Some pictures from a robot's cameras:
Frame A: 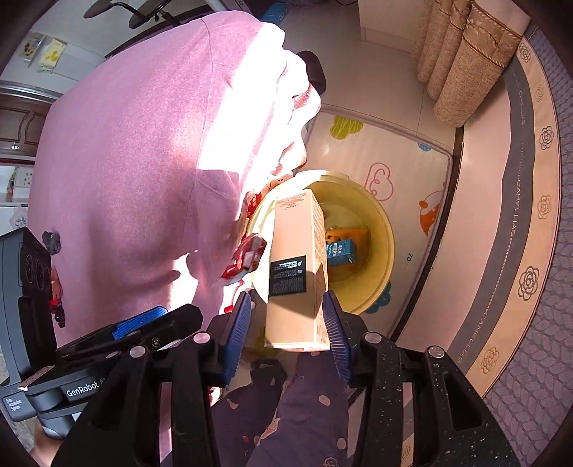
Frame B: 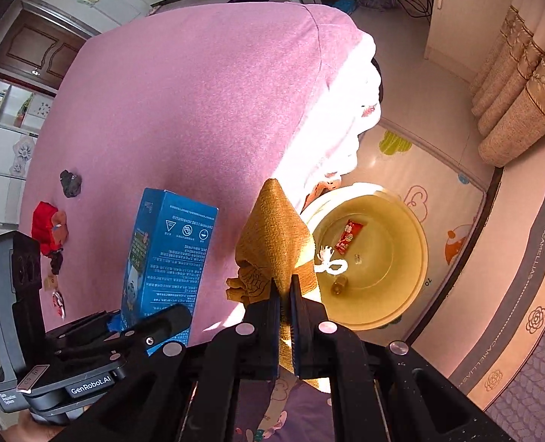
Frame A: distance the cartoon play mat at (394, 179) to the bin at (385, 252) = 309 mm
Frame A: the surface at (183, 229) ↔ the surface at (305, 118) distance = 404 mm
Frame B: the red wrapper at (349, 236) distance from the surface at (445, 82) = 690 mm
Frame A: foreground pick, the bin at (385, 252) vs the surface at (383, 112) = The bin at (385, 252)
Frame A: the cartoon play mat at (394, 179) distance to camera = 584 mm
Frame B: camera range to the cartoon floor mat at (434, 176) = 590 mm
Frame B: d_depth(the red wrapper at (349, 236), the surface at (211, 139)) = 428 mm
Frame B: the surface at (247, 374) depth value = 66 mm
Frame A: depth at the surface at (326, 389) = 410 mm
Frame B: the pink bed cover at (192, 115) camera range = 251 mm
